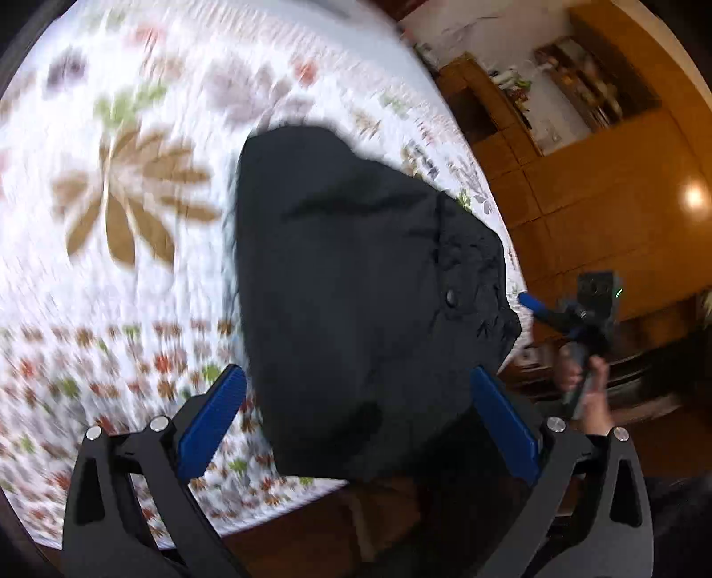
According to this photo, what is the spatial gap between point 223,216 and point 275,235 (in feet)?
0.21

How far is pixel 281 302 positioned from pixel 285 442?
0.08 meters

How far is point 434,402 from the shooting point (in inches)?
7.32

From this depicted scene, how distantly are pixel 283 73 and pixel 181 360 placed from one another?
1.193 feet

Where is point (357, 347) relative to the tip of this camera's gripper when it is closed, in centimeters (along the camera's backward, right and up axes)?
(-2.1, 0.0, 0.5)

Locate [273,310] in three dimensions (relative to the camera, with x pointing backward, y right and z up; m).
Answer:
(-0.144, -0.045, -0.008)

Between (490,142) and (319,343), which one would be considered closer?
(319,343)

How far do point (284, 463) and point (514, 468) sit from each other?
0.13 meters

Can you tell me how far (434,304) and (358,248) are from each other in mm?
76

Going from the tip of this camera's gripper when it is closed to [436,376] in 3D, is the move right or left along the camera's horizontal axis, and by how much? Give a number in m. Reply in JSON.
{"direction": "right", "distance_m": 0.060}

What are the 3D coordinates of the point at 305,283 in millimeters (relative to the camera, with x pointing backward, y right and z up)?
(-149, -29, 6)

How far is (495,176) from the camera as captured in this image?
1.64 meters

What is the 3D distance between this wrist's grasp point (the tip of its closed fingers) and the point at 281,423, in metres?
0.06

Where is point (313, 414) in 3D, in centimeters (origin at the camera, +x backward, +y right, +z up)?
(-13.9, -2.4, -6.6)

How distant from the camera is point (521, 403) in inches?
3.05

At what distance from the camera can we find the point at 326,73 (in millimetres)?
334

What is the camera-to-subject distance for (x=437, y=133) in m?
0.60

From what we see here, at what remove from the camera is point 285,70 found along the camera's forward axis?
272mm

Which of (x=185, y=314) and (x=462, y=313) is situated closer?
(x=185, y=314)

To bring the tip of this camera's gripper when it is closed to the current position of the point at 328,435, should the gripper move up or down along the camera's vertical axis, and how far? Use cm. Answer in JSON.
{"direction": "down", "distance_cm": 4.5}

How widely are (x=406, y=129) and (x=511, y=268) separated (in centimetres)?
42.8

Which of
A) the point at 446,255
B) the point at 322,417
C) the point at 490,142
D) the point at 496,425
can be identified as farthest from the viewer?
the point at 490,142

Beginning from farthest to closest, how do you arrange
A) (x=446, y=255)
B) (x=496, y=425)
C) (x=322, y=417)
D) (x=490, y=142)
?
1. (x=490, y=142)
2. (x=446, y=255)
3. (x=322, y=417)
4. (x=496, y=425)

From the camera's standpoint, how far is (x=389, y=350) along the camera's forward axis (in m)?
0.17

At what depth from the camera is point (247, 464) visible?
0.469 feet

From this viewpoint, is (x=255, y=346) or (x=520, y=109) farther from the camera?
(x=520, y=109)

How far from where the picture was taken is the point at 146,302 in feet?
0.42
